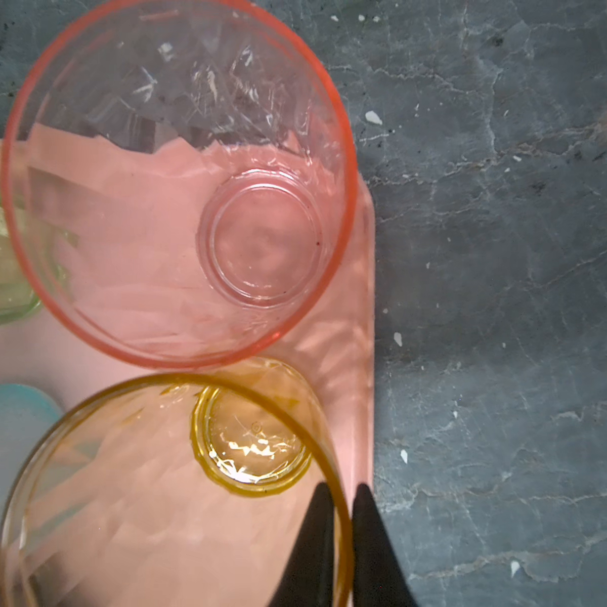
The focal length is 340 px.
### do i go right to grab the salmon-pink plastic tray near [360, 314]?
Yes

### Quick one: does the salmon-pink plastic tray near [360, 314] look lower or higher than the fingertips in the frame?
Higher

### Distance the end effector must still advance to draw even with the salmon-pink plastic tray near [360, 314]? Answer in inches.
Approx. 3.4 inches

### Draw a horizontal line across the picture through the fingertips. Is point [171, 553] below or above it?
Below

